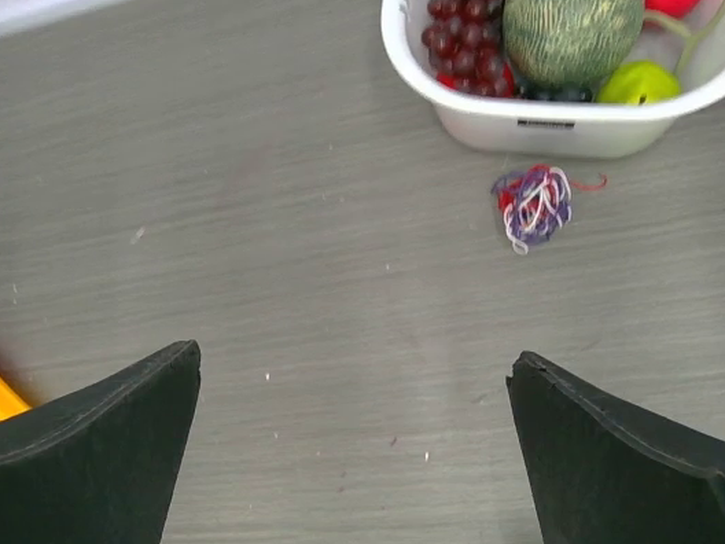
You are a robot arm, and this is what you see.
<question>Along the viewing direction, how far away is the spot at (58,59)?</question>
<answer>roughly 72.3 centimeters</answer>
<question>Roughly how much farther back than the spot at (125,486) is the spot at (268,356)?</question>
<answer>roughly 47.2 centimeters</answer>
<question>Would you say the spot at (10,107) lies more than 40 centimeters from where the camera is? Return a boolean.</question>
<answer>true</answer>
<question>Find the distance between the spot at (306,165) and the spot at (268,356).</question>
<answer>roughly 21.5 centimeters</answer>
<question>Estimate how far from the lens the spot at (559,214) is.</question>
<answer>roughly 49.6 centimeters</answer>
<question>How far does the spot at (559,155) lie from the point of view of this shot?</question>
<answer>roughly 53.9 centimeters</answer>
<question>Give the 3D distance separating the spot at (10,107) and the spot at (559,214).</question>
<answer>roughly 71.7 centimeters</answer>
